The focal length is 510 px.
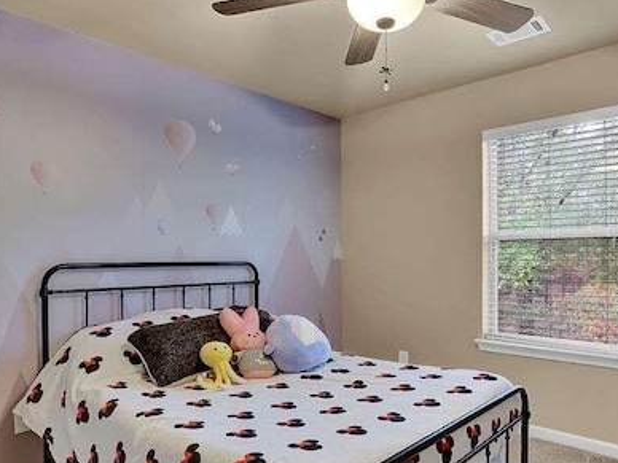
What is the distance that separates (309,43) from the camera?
2.87 m

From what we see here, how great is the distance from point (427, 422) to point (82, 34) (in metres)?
2.57

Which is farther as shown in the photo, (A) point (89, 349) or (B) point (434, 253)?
(B) point (434, 253)

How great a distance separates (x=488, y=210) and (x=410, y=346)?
3.77 ft

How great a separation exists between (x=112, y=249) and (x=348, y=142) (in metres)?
2.16

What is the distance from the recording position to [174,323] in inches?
98.9

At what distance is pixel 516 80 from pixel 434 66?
1.83ft

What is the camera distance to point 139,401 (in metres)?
1.99

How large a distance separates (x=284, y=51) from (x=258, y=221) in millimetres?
1189

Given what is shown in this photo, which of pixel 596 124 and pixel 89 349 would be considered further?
pixel 596 124

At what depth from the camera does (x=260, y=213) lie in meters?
3.67

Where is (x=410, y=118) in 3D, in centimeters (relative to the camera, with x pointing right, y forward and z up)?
(75, 384, 83)

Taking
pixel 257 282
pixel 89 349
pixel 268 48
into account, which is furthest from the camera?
pixel 257 282

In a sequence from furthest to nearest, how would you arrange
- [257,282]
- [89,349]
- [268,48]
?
[257,282] → [268,48] → [89,349]

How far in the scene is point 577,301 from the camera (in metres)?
2.99

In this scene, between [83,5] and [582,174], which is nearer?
[83,5]

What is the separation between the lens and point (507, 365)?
326 centimetres

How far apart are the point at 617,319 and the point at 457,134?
5.06 ft

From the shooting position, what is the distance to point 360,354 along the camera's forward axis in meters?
4.08

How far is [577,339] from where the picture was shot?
2998mm

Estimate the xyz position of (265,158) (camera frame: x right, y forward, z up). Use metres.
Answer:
(-0.31, 3.72, 0.52)

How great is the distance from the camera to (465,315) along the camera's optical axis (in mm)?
3468

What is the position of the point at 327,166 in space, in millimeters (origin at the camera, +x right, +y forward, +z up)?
(152, 4199, 524)
